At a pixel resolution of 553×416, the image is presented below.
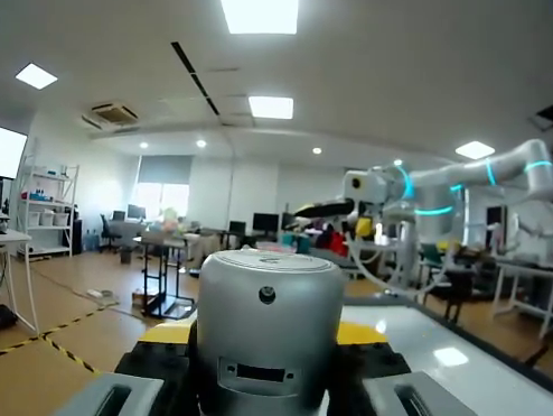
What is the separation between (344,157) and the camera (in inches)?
188.78

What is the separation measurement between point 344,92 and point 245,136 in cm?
206.4

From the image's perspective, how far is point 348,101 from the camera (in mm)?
2801

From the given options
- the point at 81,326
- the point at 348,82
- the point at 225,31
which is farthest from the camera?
the point at 348,82

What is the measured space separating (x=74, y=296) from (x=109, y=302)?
45.8cm

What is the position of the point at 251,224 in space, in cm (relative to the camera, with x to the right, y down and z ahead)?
(-54.1, 36.2, 508.7)

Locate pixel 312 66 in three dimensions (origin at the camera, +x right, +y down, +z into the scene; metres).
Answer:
(0.398, -1.511, 2.196)

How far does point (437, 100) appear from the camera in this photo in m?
2.224

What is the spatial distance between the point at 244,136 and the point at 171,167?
83.13 inches

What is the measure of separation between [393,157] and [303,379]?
4.988m

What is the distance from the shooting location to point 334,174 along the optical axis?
5.291 metres

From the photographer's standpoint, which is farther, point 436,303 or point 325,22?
point 436,303

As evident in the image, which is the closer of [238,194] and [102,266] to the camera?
[102,266]

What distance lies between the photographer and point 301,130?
3.915m

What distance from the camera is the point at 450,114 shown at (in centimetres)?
241.3

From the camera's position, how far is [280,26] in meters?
1.564

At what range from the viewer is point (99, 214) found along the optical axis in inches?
170.95

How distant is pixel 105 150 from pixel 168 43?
3917 mm

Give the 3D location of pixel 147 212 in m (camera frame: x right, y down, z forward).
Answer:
(-3.002, 0.076, 4.947)

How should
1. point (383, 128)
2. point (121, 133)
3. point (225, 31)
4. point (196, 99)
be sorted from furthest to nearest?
point (121, 133) → point (383, 128) → point (196, 99) → point (225, 31)

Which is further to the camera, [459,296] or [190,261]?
[190,261]

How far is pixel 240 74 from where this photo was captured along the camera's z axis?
241.9 cm

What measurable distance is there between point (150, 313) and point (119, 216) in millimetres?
3956
